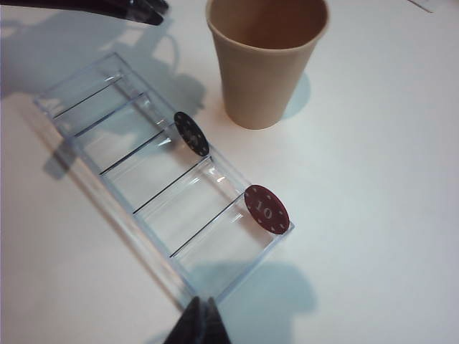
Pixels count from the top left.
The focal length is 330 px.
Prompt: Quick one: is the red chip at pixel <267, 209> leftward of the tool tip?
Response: no

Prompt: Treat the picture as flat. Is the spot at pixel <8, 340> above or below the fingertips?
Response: below

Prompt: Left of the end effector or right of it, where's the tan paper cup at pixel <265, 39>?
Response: right

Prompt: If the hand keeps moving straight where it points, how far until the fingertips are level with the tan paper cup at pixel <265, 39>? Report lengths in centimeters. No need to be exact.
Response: 21

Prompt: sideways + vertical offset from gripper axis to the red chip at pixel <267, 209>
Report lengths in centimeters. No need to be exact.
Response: 3 right / 5 down

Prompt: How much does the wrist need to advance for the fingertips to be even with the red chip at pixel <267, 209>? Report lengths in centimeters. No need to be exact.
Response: 11

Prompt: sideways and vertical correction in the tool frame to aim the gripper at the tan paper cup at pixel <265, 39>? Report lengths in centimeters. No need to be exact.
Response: 3 right / 4 up

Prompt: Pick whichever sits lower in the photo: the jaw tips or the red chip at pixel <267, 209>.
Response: the jaw tips

